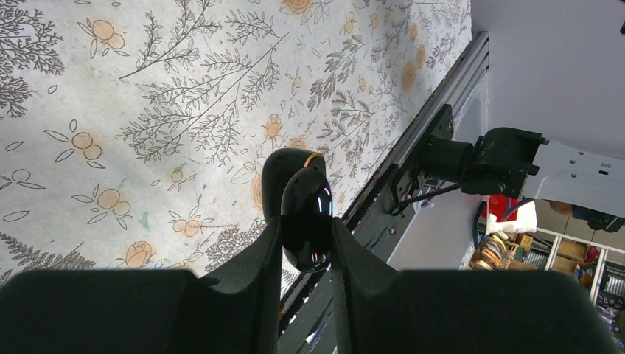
Range to the point at (128, 237), in cm? Reply in plain English.
=> 20.3 centimeters from the camera.
the depth at the point at (183, 100), in cm? Reply in plain English.
=> The depth is 21.0 centimeters.
Range to the point at (104, 35), in cm? Reply in plain English.
=> It's 17.1 centimeters away.
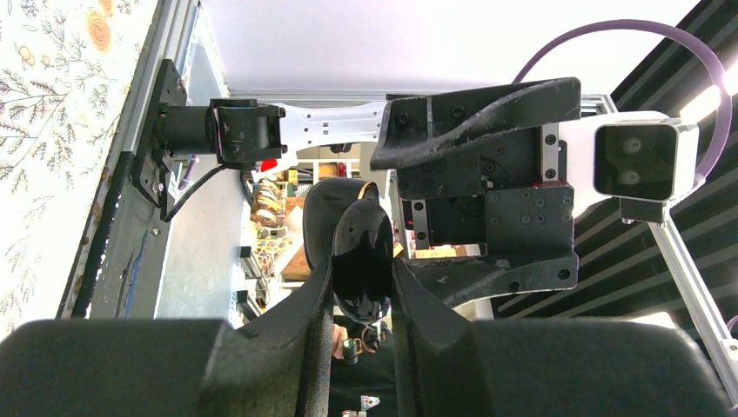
Range to the point at (642, 244), in cm? Reply in plain English.
=> 234.2 centimeters from the camera.
the depth at the point at (389, 82), in cm? Reply in plain English.
=> The depth is 85.6 centimeters.
Range to the point at (41, 86), in cm? Reply in plain English.
=> It's 28.7 centimeters away.
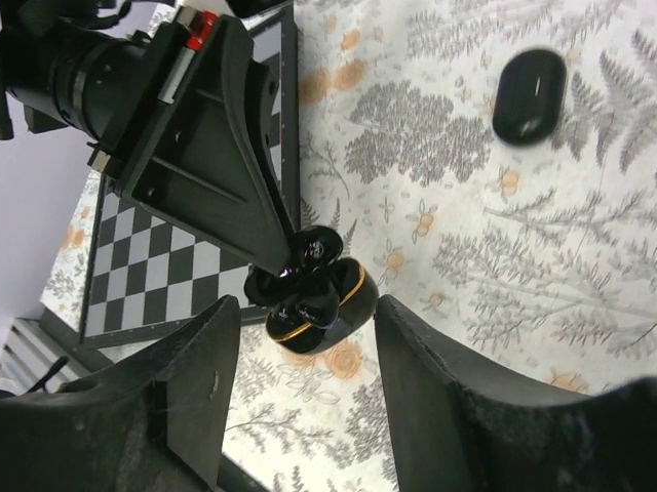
Range to the point at (269, 405), in cm? Reply in plain English.
=> 35.4 centimeters from the camera.
the depth at the point at (524, 47), in cm? Reply in plain English.
=> The depth is 31.8 centimeters.
Range to the point at (612, 31), in cm? Reply in plain English.
=> It's 28.9 centimeters away.
